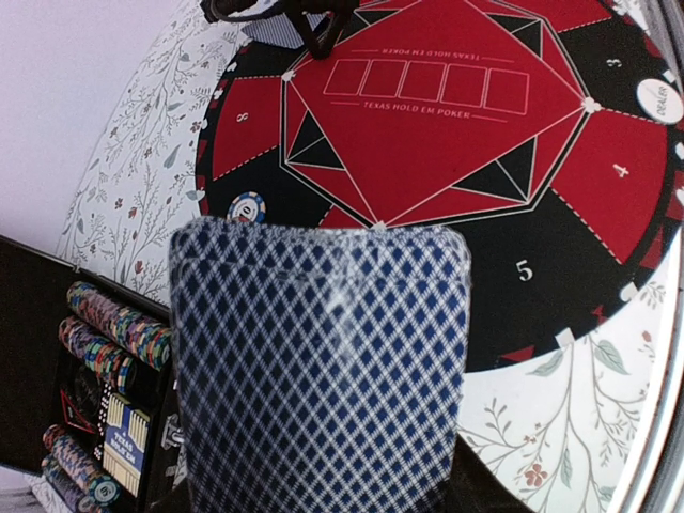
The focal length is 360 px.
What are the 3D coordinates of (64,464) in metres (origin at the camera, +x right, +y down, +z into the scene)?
(-0.307, 0.238, 0.279)

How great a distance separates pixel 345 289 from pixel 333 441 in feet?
0.095

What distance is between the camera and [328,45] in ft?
1.055

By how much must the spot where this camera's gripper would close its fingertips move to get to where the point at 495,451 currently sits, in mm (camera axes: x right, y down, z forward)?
(104, 81, 109)

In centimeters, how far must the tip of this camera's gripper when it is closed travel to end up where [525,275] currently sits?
18.5

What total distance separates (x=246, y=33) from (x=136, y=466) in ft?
1.637

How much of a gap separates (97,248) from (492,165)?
1.485 feet

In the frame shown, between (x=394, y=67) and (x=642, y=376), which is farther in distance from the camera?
(x=394, y=67)

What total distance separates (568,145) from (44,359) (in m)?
0.571

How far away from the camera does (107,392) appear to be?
30.7 cm

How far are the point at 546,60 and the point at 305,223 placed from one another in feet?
0.851

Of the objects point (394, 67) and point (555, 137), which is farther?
point (394, 67)

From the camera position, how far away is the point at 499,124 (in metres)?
0.257

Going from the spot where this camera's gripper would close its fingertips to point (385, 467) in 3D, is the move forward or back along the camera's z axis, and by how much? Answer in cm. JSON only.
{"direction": "back", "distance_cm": 3.1}

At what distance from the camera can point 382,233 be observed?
0.068 metres

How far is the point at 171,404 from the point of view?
266 mm

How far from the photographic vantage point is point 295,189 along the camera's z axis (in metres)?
0.306

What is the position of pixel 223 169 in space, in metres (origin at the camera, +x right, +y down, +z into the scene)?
(-0.114, -0.082, 0.344)

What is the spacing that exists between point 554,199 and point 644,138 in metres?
0.106

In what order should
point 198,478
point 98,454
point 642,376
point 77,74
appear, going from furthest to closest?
point 77,74
point 98,454
point 642,376
point 198,478

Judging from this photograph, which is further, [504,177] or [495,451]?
[504,177]

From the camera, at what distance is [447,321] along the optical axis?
6.9 centimetres

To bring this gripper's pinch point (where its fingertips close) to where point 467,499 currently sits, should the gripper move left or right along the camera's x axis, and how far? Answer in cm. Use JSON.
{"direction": "right", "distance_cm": 2.6}

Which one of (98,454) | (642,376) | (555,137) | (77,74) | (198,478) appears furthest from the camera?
(77,74)

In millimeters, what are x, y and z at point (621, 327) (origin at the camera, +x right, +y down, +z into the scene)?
(191, 51, 192)

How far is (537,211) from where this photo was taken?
23.2 centimetres

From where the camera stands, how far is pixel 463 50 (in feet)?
0.939
